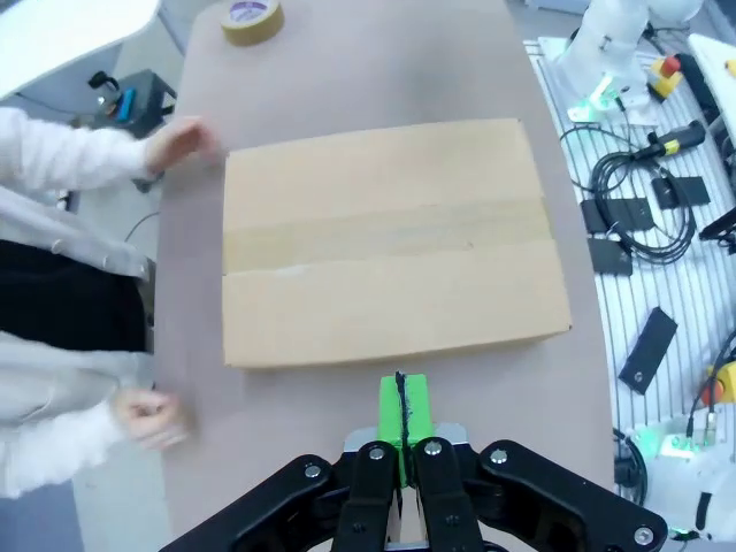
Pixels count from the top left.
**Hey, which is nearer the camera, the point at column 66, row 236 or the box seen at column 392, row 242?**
the box seen at column 392, row 242

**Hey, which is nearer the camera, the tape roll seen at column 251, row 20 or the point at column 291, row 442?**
the point at column 291, row 442

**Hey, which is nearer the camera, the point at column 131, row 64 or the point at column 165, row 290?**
the point at column 165, row 290

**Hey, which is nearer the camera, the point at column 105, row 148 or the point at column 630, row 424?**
the point at column 105, row 148

